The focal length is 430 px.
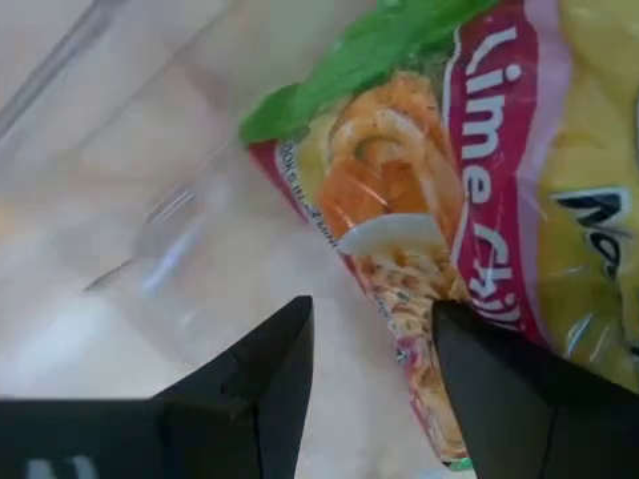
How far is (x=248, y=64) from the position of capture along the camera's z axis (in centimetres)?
12.0

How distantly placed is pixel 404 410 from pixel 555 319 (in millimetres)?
95

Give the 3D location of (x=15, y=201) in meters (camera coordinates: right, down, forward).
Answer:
(-0.098, -0.012, 0.142)

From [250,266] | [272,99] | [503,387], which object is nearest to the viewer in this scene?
[503,387]

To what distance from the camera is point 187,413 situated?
36 mm

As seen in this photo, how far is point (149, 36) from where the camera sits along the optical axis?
120 millimetres

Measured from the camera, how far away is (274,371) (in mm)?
66

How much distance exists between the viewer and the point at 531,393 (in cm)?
6.0

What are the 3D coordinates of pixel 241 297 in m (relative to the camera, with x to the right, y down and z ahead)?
(-0.026, 0.020, 0.146)

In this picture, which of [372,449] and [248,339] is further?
[372,449]

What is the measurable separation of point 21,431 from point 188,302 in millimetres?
115

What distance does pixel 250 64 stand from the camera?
120mm

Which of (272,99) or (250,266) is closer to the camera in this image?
(272,99)

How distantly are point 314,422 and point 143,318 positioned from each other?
0.074m

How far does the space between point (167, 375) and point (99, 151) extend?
84mm

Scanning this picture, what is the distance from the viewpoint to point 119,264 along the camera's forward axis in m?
0.147

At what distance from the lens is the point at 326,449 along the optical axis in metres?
0.166

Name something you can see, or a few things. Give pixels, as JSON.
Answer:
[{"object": "green-and-pink Lime Chili packet", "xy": [509, 200]}]
